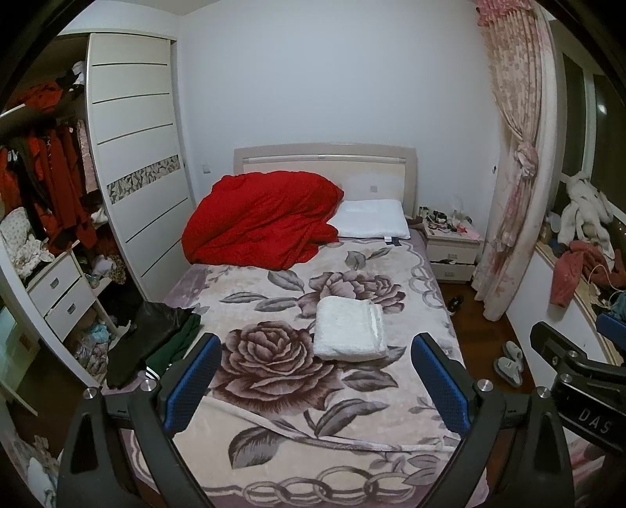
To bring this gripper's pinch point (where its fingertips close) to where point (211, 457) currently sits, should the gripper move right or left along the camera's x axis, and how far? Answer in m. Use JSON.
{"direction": "left", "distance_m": 0.344}

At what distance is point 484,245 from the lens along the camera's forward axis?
1710 mm

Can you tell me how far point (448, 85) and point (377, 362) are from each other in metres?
2.061

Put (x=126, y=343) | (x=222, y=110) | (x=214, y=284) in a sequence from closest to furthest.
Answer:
(x=126, y=343) < (x=214, y=284) < (x=222, y=110)

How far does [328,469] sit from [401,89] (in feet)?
7.560

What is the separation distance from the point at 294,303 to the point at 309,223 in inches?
23.22

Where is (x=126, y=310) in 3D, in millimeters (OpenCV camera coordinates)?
(-1737, 405, 1691)

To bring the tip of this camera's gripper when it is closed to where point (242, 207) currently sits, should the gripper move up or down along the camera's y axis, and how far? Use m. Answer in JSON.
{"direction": "up", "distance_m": 0.393}

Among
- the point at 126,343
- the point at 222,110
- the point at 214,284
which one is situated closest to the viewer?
the point at 126,343

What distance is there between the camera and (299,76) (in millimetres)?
1532

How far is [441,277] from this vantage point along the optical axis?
185.5 centimetres

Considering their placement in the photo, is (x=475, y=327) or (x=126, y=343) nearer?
(x=126, y=343)

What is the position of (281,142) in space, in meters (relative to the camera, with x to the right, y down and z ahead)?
(-0.297, -1.072, 1.880)

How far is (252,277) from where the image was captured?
1288 millimetres

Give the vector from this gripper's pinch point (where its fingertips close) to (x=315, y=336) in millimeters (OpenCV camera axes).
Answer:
(-1, 250, 820)

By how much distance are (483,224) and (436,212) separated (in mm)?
612

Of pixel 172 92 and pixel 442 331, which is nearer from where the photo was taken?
pixel 442 331

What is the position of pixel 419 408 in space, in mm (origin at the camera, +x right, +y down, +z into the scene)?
(371, 507, 695)

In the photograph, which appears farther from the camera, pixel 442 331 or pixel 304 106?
pixel 304 106

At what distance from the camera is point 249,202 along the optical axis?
4.640ft

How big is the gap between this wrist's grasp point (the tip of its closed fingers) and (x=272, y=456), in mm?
739

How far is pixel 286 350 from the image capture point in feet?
2.971

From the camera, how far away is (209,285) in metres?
1.248

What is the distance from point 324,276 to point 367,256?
31.8 centimetres

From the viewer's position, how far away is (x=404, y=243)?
1.517 metres

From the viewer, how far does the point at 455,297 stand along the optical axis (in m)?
1.749

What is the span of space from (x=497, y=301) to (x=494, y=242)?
46.0cm
